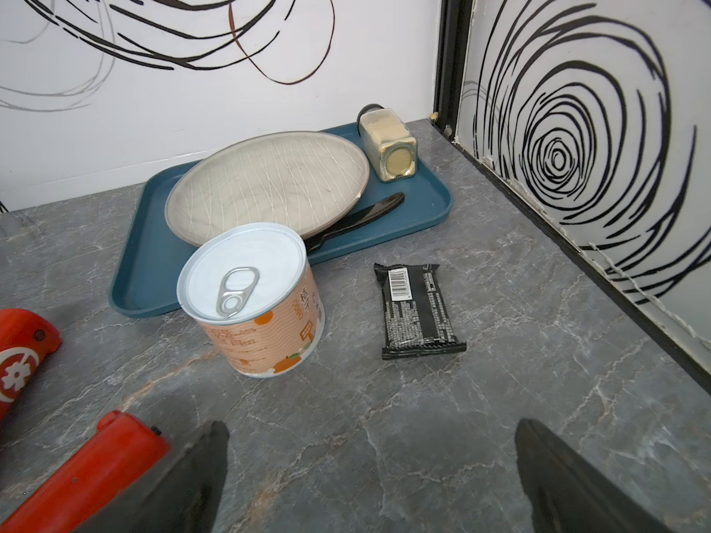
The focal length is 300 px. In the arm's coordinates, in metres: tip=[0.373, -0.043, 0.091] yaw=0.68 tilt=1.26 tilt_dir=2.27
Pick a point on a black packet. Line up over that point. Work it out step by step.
Black packet: at (416, 312)
Spot straight below the gripper: (382, 495)
Offset right in the image ~ 0.025 m
Offset up in the image ~ 0.095 m
Image right, in the arm's axes = (cos(yaw), sin(yaw)) = (cos(0.68), sin(0.68)) = (0.778, 0.629)
Image up, in the arm's axes = (-sin(yaw), cos(yaw)) = (-0.629, 0.778)
Move = offset right * image right + offset up * image up = 0.025 * (0.778, 0.629) + 0.095 * (-0.629, 0.778) = (-0.040, 0.090) m
New position = tip + move = (0.373, -0.043) + (-0.040, 0.090) = (0.333, 0.047) m
Length of the move = sqrt((-0.040)**2 + 0.090**2) = 0.098 m
Lined up to begin with (within 0.02 m)? 0.098 >= 0.02, so no
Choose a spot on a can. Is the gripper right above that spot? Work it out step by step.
Can: at (256, 305)
Spot straight below the gripper: (382, 495)
Offset right in the image ~ -0.066 m
Offset up in the image ~ 0.068 m
Image right, in the arm's axes = (cos(yaw), sin(yaw)) = (cos(0.68), sin(0.68)) = (0.778, 0.629)
Image up, in the arm's axes = (-sin(yaw), cos(yaw)) = (-0.629, 0.778)
Move = offset right * image right + offset up * image up = -0.066 * (0.778, 0.629) + 0.068 * (-0.629, 0.778) = (-0.094, 0.011) m
New position = tip + move = (0.373, -0.043) + (-0.094, 0.011) = (0.279, -0.032) m
Length of the move = sqrt((-0.094)**2 + 0.011**2) = 0.095 m
Lined up (within 0.02 m)? 0.095 >= 0.02, so no
